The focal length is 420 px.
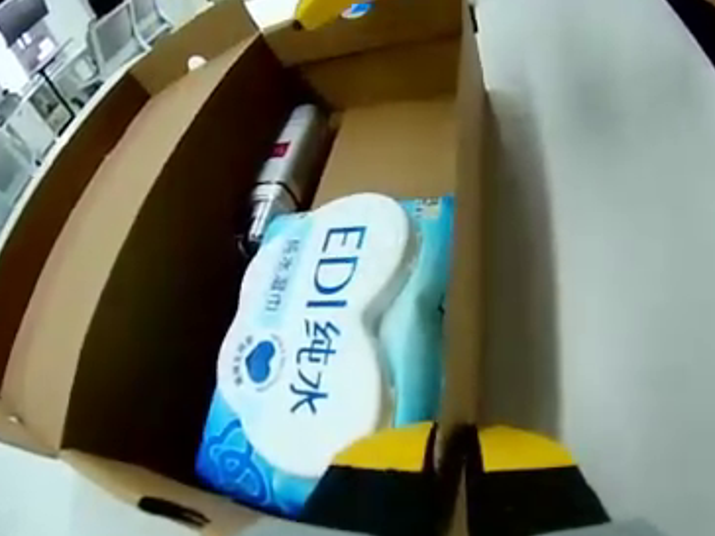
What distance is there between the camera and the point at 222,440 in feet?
0.486

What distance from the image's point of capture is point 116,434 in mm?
155

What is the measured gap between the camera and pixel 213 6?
256 millimetres

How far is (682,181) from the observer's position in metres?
0.181

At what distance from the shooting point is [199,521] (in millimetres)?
105

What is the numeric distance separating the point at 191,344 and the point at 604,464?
206mm

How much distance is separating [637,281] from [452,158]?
133mm

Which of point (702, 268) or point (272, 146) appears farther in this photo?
point (272, 146)

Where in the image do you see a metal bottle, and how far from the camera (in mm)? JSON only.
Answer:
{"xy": [293, 161], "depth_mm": 262}

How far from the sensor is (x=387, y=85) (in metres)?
0.284

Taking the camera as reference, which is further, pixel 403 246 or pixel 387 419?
pixel 403 246

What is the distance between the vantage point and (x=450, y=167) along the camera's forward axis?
0.791ft

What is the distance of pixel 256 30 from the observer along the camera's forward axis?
0.267 m

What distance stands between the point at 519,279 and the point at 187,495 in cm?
17.8

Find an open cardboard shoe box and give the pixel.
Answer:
(81,299)

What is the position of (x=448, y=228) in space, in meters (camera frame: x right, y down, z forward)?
(0.036, -0.015, 0.160)

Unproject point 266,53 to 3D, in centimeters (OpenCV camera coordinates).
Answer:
(-7.3, -15.2, 26.9)

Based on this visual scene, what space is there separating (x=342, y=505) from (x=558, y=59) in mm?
335

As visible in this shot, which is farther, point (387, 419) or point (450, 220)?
point (450, 220)
